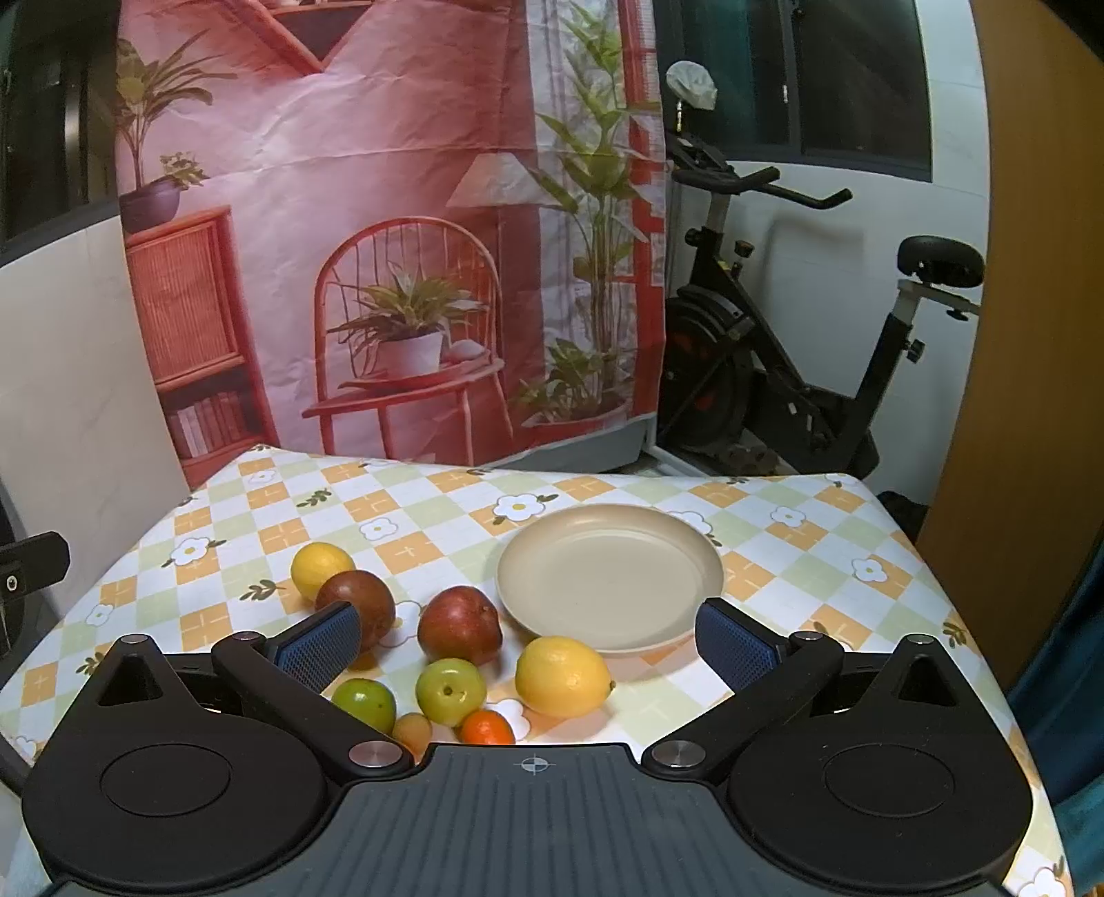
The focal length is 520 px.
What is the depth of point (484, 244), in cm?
101.9
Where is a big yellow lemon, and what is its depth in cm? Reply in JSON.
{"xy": [561, 677], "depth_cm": 30.9}
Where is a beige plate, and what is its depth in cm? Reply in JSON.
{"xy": [615, 577], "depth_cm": 45.3}
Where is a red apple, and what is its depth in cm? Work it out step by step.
Position in the image: (457, 624)
Edges: (419, 619), (500, 629)
Apparent size = sqrt((500 - 419)^2 + (629 - 619)^2) = 82 px
Physical size: about 5.9 cm
Depth = focal length * physical size / apparent size = 520 * 5.9 / 82 = 37.4 cm
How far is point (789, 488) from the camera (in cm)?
57.6
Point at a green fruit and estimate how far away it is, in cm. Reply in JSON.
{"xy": [450, 689], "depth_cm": 31.3}
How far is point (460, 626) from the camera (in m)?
0.349
